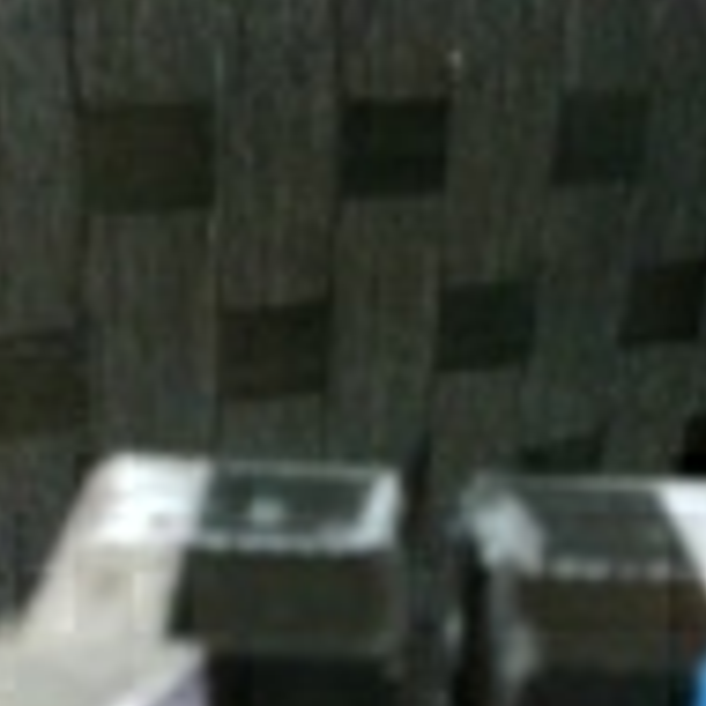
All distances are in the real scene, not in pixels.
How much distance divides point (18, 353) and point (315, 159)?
0.10 metres

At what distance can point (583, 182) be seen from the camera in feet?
1.18

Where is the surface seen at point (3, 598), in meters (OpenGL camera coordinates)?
(-0.099, -0.070, -0.321)

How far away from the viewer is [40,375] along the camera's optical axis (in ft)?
1.00

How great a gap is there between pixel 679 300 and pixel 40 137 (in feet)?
0.72

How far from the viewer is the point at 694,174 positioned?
0.38 meters

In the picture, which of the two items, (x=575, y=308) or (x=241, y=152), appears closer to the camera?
(x=241, y=152)

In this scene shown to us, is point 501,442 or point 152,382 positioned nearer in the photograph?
point 152,382

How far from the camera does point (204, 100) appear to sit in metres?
0.30

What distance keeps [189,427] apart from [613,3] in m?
0.18

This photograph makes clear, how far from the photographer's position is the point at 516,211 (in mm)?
353

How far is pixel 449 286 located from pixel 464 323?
14 mm

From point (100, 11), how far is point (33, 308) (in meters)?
0.08

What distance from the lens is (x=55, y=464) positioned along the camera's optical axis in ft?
1.03

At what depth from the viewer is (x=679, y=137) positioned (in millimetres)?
370

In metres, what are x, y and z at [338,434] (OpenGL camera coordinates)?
(-0.005, -0.026, -0.350)

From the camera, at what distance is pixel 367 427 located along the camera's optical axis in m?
0.35

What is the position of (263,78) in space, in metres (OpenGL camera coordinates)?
(-0.024, 0.074, -0.307)

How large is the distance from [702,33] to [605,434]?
0.447 feet

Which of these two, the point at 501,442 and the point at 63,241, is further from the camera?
the point at 501,442

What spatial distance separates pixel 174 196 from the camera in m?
0.31
